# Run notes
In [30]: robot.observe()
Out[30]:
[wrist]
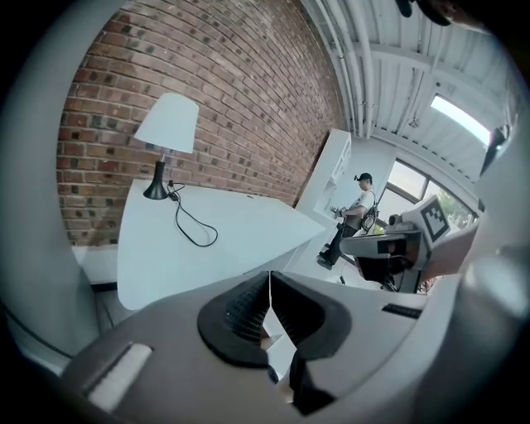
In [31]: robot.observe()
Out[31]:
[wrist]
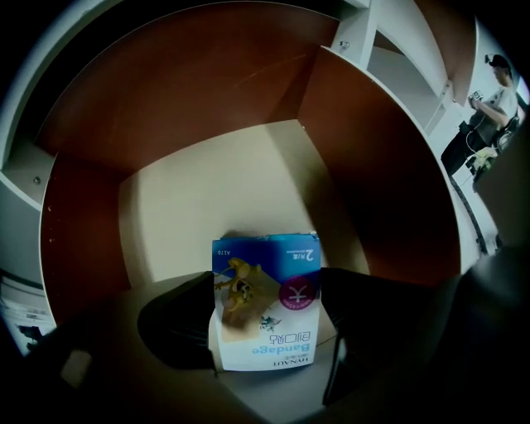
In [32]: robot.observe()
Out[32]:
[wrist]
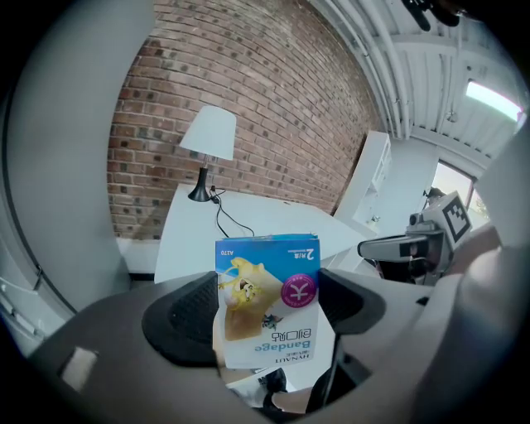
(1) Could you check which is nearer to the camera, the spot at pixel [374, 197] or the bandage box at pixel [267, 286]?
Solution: The bandage box at pixel [267, 286].
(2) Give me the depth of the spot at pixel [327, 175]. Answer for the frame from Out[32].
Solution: Roughly 124 cm.
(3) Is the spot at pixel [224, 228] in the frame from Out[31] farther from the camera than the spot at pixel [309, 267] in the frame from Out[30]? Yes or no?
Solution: No.
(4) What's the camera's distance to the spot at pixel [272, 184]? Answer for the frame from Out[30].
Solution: Roughly 123 cm.
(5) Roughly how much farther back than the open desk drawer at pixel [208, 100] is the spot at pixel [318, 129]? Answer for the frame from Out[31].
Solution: Roughly 4 cm.
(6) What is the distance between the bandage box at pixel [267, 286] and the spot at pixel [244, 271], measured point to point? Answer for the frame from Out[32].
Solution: Roughly 2 cm.
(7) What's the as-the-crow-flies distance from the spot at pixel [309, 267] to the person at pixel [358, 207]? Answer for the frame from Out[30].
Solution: Roughly 108 cm.
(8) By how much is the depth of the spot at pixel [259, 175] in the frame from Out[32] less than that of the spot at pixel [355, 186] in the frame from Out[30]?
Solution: 144 cm.
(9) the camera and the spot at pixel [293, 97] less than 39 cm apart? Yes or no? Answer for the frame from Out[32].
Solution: No.
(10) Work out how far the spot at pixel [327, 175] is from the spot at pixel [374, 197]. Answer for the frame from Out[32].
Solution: Roughly 129 cm.
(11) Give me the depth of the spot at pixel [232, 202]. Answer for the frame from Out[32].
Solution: Roughly 61 cm.
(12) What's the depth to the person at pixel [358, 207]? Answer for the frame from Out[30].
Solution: Roughly 146 cm.
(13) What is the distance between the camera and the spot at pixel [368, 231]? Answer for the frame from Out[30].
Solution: Roughly 146 cm.
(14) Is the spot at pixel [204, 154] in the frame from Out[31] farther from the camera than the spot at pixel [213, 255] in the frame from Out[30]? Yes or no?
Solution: No.
